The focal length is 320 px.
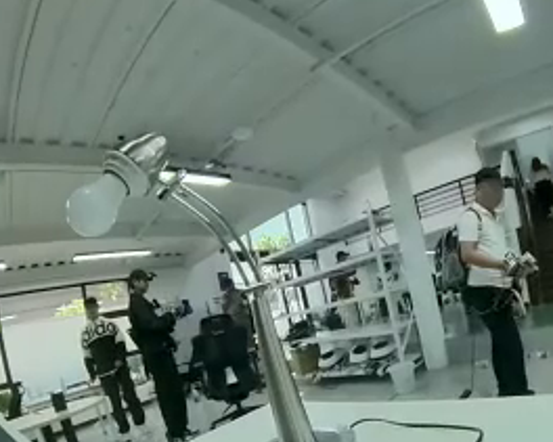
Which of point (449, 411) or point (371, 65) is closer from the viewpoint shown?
point (449, 411)

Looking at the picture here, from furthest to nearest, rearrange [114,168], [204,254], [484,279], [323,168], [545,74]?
[204,254] > [323,168] > [545,74] > [484,279] > [114,168]

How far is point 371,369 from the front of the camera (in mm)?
3088

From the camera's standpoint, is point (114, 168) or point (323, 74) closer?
point (114, 168)

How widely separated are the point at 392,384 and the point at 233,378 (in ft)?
5.531

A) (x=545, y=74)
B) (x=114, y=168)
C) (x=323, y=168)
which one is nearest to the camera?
(x=114, y=168)

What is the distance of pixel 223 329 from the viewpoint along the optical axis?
10.176 ft

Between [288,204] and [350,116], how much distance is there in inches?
75.82

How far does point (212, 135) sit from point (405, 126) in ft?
6.485

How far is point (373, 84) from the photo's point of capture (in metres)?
2.881

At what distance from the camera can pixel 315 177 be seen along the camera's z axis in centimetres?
465.0

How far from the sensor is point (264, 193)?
5.145 m

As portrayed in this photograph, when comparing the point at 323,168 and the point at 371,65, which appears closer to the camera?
the point at 371,65

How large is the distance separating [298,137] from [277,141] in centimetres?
23.8

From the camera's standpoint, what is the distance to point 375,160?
3.958 metres

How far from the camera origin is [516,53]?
234.0 centimetres

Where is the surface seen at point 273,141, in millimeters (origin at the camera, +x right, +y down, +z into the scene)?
(-52, -888, 3787)

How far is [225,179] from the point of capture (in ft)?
11.906

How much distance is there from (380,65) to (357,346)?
3037mm

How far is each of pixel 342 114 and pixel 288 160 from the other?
1.063 meters

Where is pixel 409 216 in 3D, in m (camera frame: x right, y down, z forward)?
(1.504, -0.103, 3.526)

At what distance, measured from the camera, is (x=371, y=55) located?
2562mm

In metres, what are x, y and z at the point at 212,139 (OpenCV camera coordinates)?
(-0.666, -0.843, 3.544)
